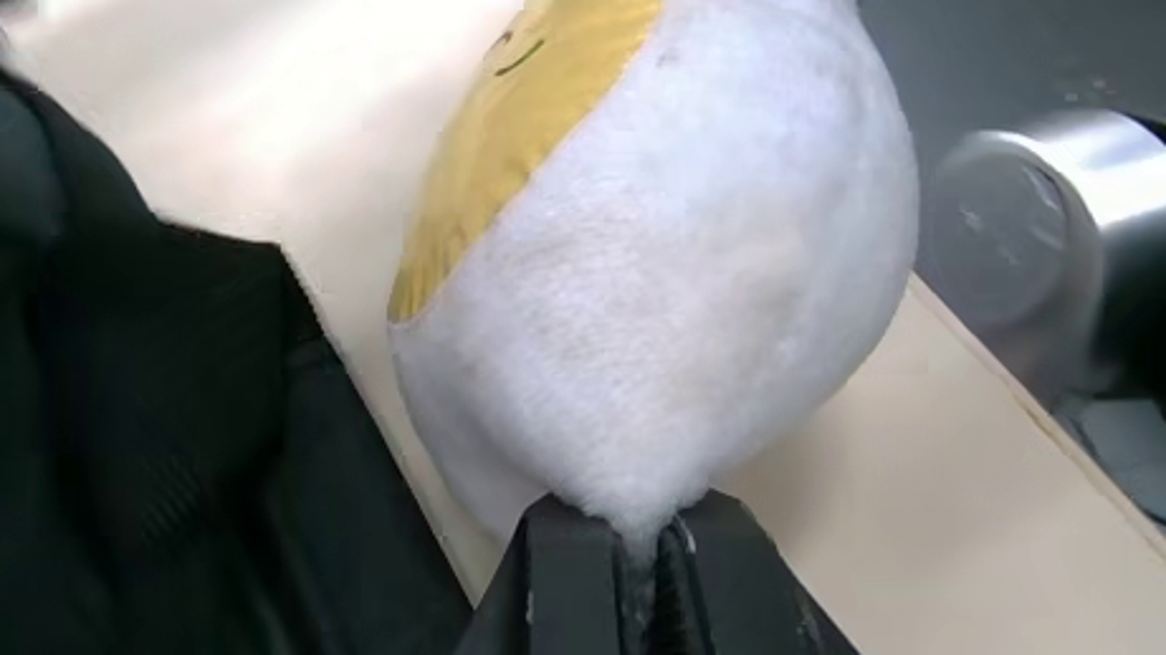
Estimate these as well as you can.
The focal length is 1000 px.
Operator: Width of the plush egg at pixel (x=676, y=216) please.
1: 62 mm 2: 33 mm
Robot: 1: 62 mm
